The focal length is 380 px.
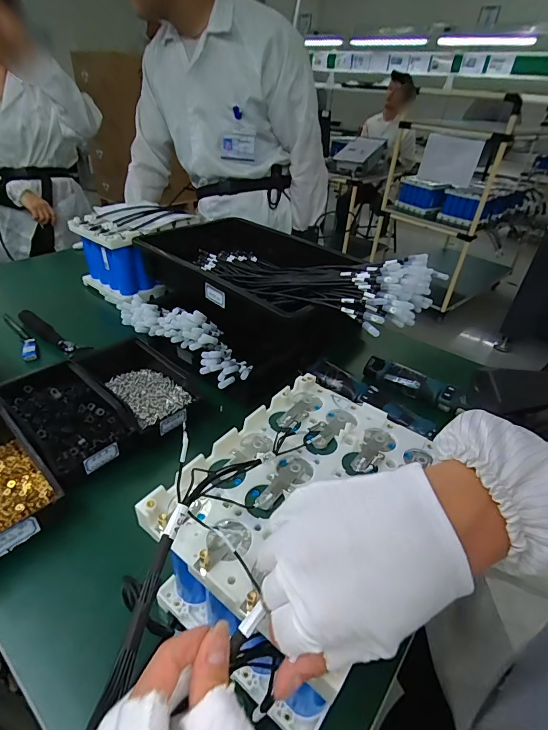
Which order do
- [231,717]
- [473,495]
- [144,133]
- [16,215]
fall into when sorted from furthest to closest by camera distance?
[16,215]
[144,133]
[473,495]
[231,717]

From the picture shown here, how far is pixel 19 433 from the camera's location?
1.448 ft

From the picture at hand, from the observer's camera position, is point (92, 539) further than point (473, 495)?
Yes

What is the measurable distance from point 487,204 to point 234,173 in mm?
2057

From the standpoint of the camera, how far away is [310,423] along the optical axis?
0.386 m

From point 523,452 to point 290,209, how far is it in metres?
1.013

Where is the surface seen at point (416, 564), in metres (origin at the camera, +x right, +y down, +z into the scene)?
(0.070, 0.098, 0.187)

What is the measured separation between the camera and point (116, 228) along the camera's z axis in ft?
2.711

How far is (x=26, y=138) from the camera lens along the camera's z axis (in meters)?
1.174

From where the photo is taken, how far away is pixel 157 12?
2.980 feet

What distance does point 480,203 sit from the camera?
2282 mm

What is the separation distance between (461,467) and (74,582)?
1.298ft

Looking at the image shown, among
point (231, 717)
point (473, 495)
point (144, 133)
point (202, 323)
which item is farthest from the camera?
point (144, 133)

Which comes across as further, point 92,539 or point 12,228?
point 12,228

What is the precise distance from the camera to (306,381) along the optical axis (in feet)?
1.388

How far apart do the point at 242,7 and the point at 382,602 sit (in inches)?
44.66

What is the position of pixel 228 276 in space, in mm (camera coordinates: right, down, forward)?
(-89, -175, 752)

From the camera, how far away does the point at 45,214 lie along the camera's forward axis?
122.6cm

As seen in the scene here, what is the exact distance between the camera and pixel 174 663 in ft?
0.585

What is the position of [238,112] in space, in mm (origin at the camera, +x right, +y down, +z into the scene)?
(-88, -629, 949)

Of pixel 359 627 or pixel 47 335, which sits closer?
pixel 359 627

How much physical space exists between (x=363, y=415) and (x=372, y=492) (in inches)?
7.51

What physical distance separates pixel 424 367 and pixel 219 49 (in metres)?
0.867
